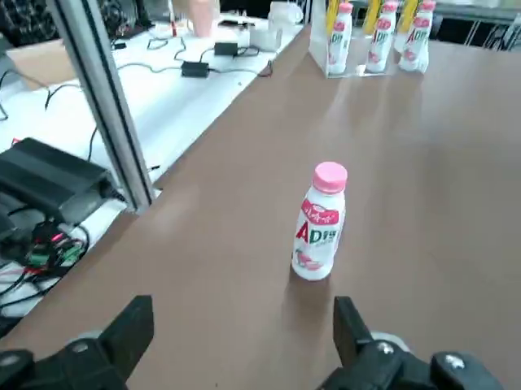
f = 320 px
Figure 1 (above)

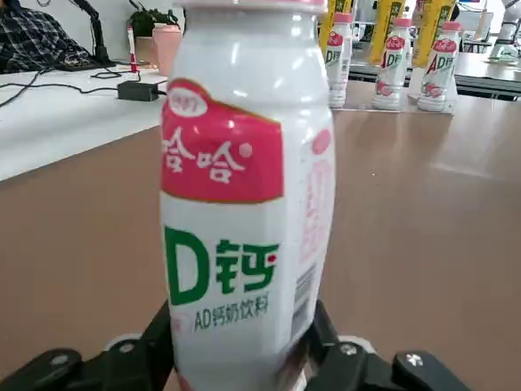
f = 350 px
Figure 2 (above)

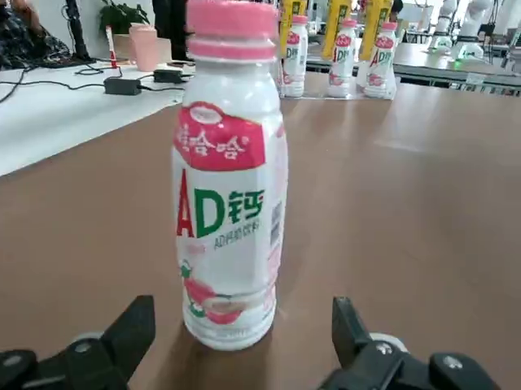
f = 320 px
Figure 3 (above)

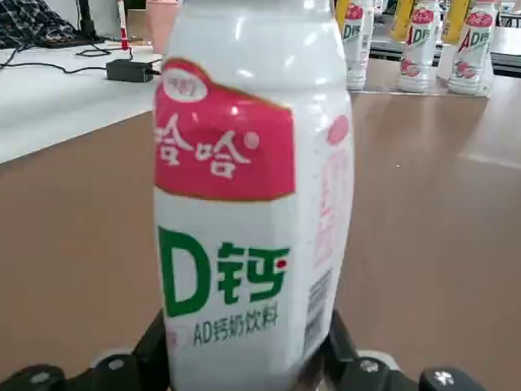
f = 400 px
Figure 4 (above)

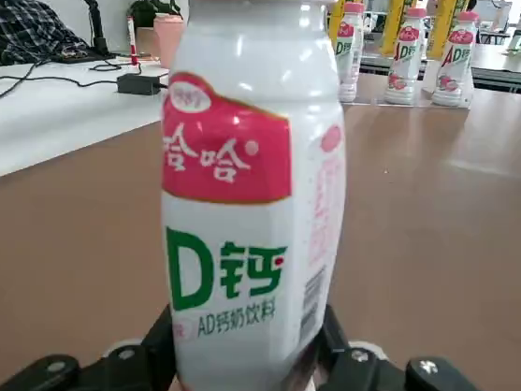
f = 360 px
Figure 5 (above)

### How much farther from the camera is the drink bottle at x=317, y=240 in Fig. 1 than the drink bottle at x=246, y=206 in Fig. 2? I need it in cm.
34.6 centimetres

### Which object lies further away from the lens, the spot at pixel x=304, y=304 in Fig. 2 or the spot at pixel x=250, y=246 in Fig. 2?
The spot at pixel x=304, y=304 in Fig. 2

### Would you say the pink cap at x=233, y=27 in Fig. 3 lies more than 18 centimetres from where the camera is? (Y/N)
N

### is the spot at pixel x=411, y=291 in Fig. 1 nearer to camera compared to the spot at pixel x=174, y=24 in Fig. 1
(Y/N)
Y

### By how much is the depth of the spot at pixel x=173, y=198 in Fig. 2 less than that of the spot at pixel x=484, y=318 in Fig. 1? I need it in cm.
37.3 centimetres

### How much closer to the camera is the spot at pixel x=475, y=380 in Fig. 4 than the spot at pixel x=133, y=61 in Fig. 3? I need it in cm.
104.7 centimetres

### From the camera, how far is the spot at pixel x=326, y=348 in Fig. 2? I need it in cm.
11.0 centimetres

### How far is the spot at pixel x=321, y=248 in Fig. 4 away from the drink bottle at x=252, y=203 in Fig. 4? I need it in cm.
2.5 centimetres

